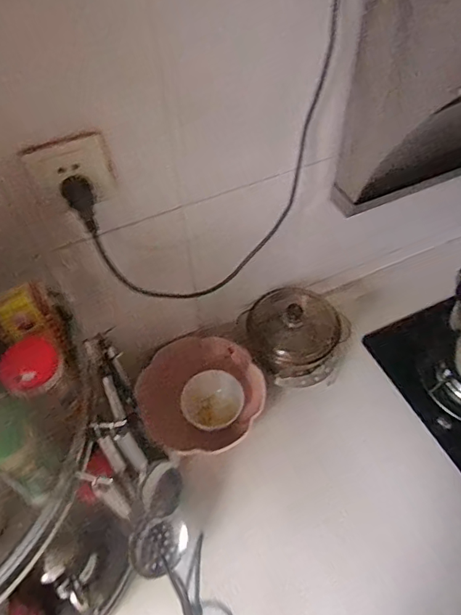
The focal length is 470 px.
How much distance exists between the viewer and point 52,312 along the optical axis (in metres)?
0.508

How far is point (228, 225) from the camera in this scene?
709mm

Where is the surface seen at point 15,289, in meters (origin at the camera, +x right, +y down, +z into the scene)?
(-0.213, -0.017, 0.468)

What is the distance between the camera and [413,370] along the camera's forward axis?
937 mm

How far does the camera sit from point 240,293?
0.982 meters

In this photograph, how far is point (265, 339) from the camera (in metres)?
0.875

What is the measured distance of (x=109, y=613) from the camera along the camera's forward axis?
0.695m

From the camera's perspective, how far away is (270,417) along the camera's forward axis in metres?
0.860

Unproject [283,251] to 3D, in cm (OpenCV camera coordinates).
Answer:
(15.8, -16.6, 140.1)

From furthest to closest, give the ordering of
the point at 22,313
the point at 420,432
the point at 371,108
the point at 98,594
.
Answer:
the point at 420,432, the point at 98,594, the point at 371,108, the point at 22,313

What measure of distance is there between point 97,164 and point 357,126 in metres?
0.376

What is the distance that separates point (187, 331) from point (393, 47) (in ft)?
1.924

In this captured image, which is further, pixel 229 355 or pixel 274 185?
pixel 229 355

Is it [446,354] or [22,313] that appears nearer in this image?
[22,313]

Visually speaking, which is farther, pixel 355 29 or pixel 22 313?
pixel 355 29

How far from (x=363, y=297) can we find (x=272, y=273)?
1.063ft

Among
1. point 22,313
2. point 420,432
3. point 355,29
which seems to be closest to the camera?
point 22,313

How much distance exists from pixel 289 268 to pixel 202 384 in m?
0.635

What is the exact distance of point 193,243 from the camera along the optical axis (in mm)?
732

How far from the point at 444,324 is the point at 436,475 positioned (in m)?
0.270

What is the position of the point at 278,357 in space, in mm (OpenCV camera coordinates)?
(87, 91, 858)

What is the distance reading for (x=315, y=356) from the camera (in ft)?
2.844

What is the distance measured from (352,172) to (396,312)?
0.530 metres
